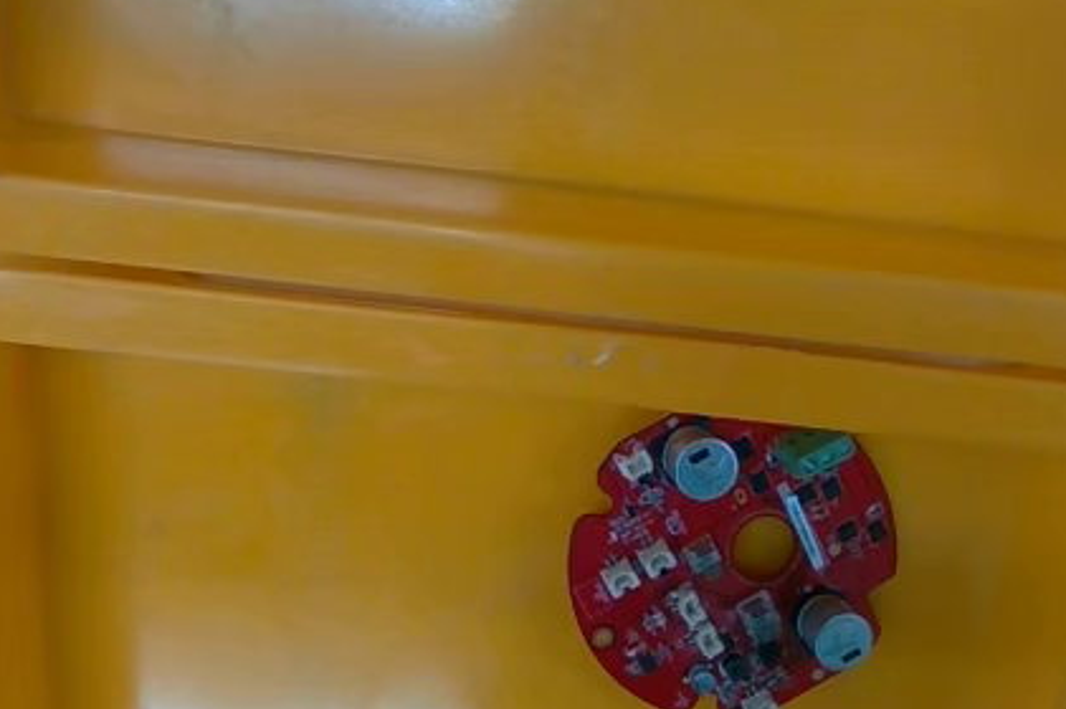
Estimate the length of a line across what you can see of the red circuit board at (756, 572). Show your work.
Physical size: about 8.6 cm
Endpoints: (570, 548), (871, 587)
Apparent size = sqrt((871 - 570)^2 + (587 - 548)^2) = 304 px
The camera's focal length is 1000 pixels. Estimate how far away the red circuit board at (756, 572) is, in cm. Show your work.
Distance = focal length * physical size / apparent size = 1000 * 8.6 / 304 = 28.3 cm
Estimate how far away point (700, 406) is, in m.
0.198
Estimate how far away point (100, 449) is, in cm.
26.7
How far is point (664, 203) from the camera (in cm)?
24.7
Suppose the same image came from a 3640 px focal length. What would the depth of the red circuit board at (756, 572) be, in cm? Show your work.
Distance = focal length * physical size / apparent size = 3640 * 8.6 / 304 = 103.0 cm
